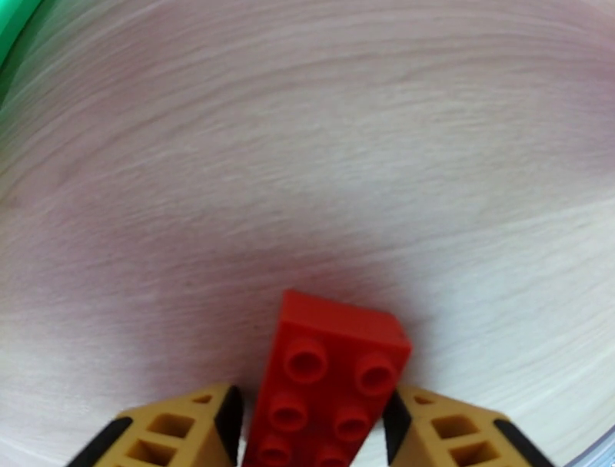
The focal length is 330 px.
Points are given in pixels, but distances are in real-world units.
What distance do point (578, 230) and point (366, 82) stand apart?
0.293 feet

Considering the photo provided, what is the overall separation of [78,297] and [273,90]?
0.089m

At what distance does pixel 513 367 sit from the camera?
92 mm

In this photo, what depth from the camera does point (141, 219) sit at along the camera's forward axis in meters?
0.080

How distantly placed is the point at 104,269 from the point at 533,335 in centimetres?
14.4

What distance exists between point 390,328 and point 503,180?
53 mm

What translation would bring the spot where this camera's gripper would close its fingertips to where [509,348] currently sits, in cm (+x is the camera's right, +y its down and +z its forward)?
(6.6, -1.1, 0.0)

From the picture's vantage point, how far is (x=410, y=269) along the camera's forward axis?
84mm

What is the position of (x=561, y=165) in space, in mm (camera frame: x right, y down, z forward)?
(83, -24, 78)

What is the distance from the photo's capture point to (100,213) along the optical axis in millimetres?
79

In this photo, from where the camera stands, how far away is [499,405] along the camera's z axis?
9.6 cm

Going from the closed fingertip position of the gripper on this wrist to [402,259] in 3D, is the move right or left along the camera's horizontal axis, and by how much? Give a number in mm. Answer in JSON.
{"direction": "right", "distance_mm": 22}

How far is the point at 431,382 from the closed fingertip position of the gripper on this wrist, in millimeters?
37

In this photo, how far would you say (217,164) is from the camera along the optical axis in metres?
0.078

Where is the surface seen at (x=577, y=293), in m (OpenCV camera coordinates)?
(0.102, 0.021, 0.088)

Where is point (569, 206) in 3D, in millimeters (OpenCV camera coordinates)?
(88, -11, 81)

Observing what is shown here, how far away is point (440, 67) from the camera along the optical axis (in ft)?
0.240

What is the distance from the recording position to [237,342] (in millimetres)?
87

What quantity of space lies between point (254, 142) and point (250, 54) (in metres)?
0.024

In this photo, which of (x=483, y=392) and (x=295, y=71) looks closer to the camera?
(x=295, y=71)

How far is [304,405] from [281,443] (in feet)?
0.047

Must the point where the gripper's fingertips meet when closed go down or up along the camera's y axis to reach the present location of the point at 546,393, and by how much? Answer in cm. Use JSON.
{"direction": "down", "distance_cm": 1.9}

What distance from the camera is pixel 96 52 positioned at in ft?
0.227
